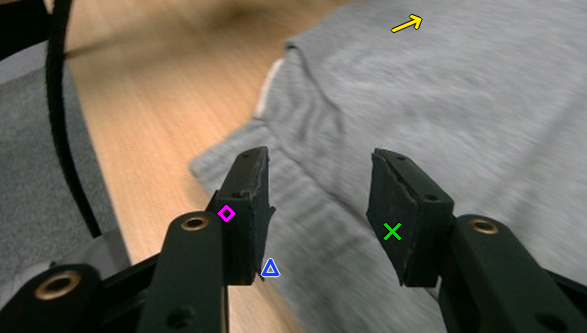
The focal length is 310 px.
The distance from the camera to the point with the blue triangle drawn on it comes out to 13.0 centimetres.
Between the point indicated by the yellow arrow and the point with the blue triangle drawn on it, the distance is 20.0 centimetres.
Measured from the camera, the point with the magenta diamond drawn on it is 7.2 centimetres away.
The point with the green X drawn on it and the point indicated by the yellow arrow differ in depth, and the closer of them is the point with the green X drawn on it.
